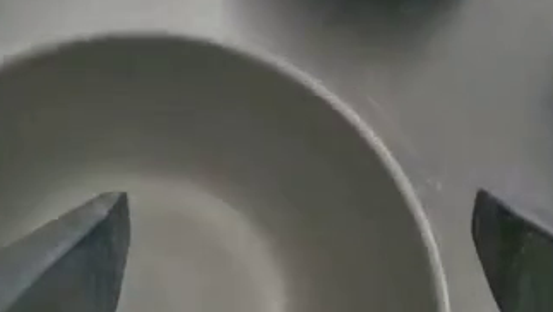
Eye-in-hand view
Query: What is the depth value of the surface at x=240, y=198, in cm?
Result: 21.9
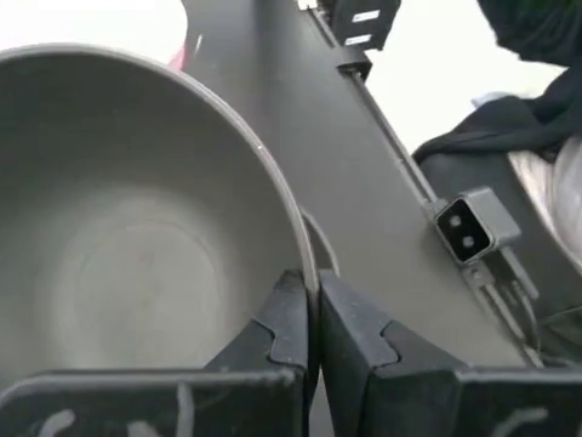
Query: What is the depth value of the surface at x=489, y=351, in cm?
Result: 29.3
